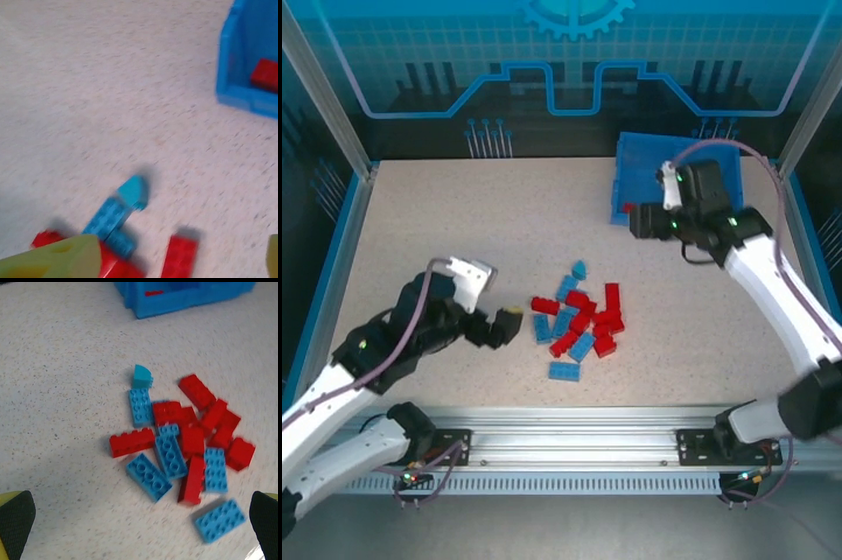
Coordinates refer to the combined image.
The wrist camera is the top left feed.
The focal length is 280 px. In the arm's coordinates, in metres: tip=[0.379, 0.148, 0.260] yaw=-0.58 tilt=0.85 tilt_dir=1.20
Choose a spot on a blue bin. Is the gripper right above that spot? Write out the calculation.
Blue bin: pixel (271, 108)
Spot straight below the gripper: (232, 249)
Error right in the picture ≈ 0.056 m
Error up in the picture ≈ 0.148 m
Picture right, in the arm's axes = (cos(yaw), sin(yaw)) = (cos(-0.58), sin(-0.58)) = (0.836, -0.548)
Picture up, in the arm's axes = (-sin(yaw), cos(yaw)) = (0.548, 0.836)
Move = error right × picture right + error up × picture up = 0.056 × (0.836, -0.548) + 0.148 × (0.548, 0.836) = (0.128, 0.093) m
Goal = tip + move = (0.379, 0.148) + (0.128, 0.093) = (0.507, 0.241) m
Distance to move = √(0.128² + 0.093²) = 0.158 m
Lined up (within 0.02 m)? 0.158 ≥ 0.02, so no
